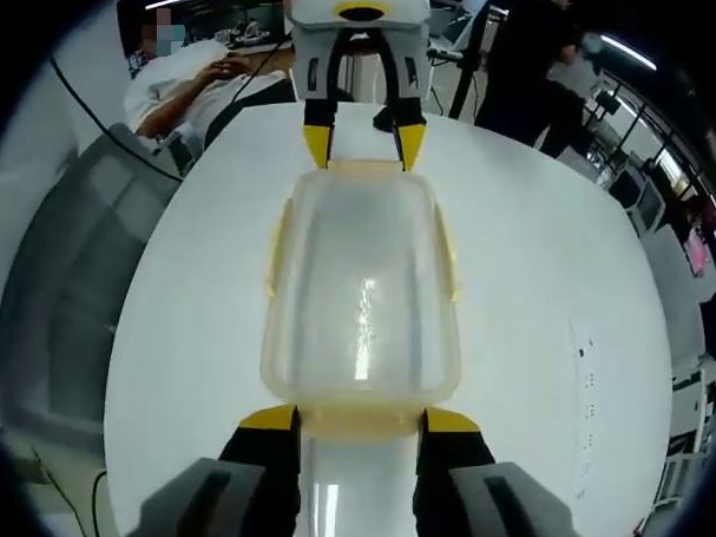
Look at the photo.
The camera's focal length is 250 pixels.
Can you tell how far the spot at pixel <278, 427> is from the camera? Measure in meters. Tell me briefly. The camera is separated from the spot at pixel <278, 427> by 0.077m.
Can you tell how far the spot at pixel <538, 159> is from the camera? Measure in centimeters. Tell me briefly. From where the picture was taken, the spot at pixel <538, 159> is about 43.3cm away.
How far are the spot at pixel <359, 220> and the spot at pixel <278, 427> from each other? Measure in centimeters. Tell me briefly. The spot at pixel <359, 220> and the spot at pixel <278, 427> are 17.8cm apart.
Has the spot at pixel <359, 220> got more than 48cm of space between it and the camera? No.
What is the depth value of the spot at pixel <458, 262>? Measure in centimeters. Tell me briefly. The spot at pixel <458, 262> is at a depth of 26.0cm.
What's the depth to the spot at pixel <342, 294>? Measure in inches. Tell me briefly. From where the picture was taken, the spot at pixel <342, 294> is about 7.5in away.
